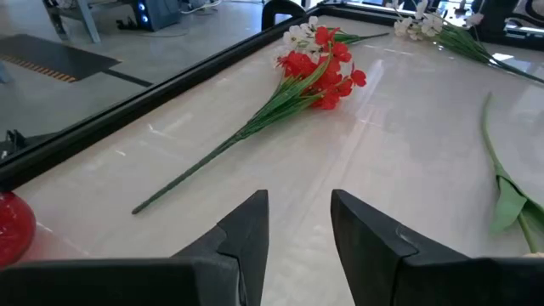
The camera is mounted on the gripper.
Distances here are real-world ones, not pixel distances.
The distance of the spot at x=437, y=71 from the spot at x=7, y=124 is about 2429 millimetres.
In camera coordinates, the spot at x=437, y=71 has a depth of 451 millimetres.
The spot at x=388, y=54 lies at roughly 503 millimetres from the camera.
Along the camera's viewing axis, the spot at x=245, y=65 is 459 millimetres out.
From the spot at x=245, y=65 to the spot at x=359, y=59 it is 204 millimetres.
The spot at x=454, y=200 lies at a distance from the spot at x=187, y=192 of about 243 millimetres.
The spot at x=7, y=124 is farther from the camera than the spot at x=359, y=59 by 1301 millimetres.
